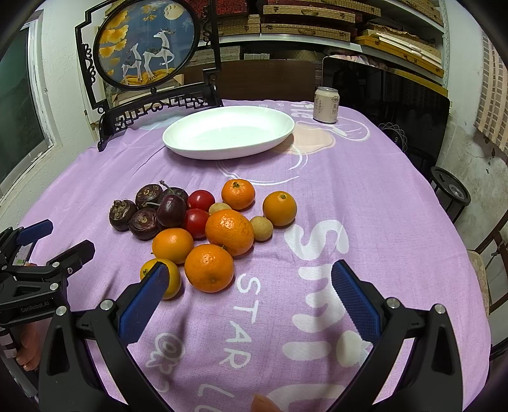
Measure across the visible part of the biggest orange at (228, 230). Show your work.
True size ≈ 4.4 cm
Edges: (208, 218), (252, 244)
Size in the image = √((252 − 208)² + (244 − 218)²) = 51 px
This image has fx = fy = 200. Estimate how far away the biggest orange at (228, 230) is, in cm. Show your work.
Distance = focal length × true size / size in the image = 200 × 4.4 / 51 = 17.3 cm
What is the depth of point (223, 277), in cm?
14.1
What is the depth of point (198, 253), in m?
0.14
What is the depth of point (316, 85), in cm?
94.6
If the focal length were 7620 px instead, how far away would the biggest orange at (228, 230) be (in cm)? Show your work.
Distance = focal length × true size / size in the image = 7620 × 4.4 / 51 = 657.4 cm
